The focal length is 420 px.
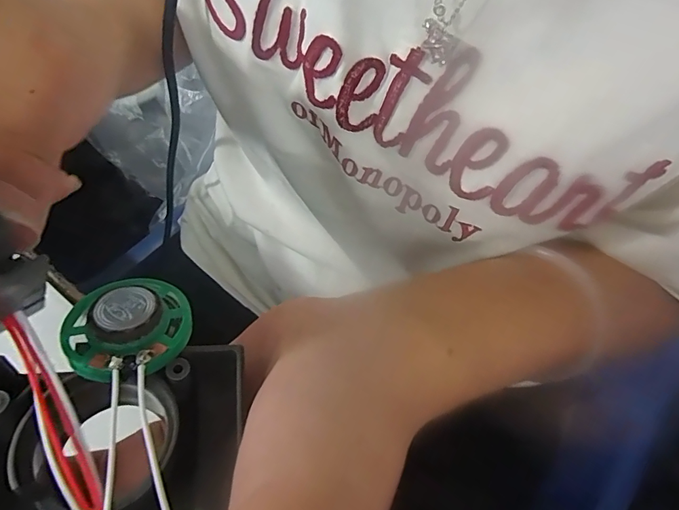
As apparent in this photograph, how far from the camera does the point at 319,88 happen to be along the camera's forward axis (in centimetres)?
17.1

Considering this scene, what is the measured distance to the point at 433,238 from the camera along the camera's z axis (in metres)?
0.199

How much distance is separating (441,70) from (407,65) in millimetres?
13

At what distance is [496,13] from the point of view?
5.49 inches

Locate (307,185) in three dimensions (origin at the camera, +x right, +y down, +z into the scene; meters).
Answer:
(-0.018, -0.039, 0.232)

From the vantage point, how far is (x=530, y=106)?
0.145 m

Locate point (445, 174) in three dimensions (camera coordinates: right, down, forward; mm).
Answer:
(44, -34, 174)

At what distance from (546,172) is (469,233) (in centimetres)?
4.4

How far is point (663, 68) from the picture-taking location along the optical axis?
12.1cm

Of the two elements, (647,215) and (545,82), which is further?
(647,215)

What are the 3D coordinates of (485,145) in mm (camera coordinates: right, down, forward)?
(55, -41, 159)

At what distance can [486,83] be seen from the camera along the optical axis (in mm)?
151

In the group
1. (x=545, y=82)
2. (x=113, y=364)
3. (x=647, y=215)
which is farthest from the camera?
(x=647, y=215)

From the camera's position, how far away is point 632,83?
0.126 meters

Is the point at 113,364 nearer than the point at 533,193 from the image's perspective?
Yes

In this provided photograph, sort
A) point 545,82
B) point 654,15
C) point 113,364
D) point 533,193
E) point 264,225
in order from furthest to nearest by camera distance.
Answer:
point 264,225, point 533,193, point 545,82, point 654,15, point 113,364

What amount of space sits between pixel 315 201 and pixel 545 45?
135mm

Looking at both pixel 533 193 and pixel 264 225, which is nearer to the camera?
pixel 533 193

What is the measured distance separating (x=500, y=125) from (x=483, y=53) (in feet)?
0.084

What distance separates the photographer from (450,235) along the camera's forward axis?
0.629ft

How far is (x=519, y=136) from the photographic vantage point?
0.493 feet

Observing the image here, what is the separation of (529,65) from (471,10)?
1.08 inches
